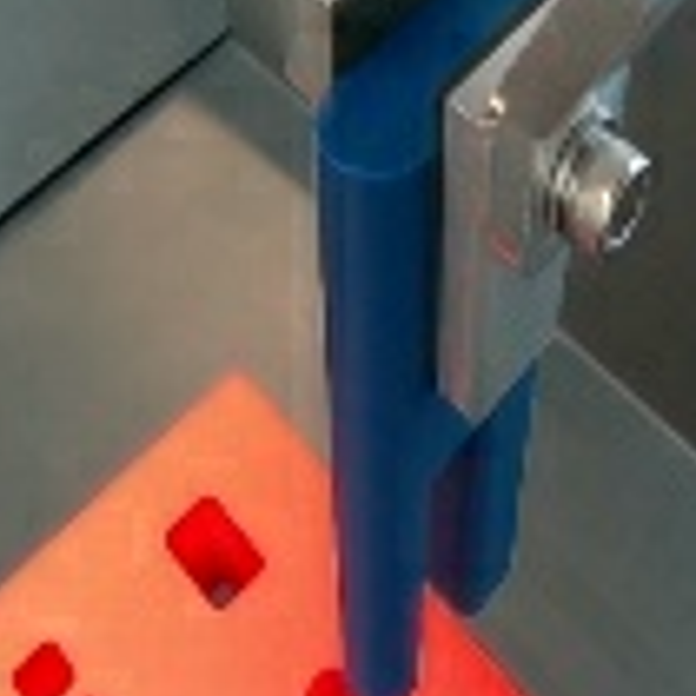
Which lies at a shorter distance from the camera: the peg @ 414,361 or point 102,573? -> peg @ 414,361
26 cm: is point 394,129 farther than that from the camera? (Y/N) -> N
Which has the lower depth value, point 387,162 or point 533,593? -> point 387,162
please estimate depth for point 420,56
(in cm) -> 13.2
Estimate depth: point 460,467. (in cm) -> 17.8
